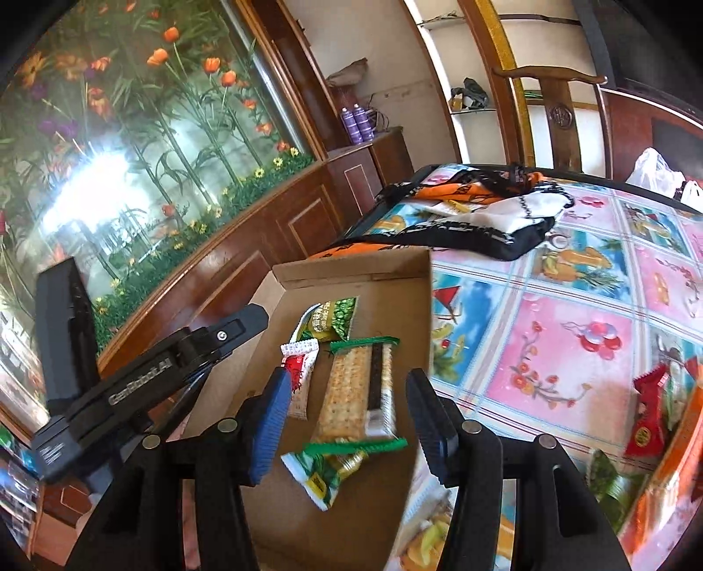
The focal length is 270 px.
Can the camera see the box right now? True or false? true
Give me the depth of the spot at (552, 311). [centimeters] 20.0cm
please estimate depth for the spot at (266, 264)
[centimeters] 108.3cm
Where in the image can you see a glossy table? (571, 334)
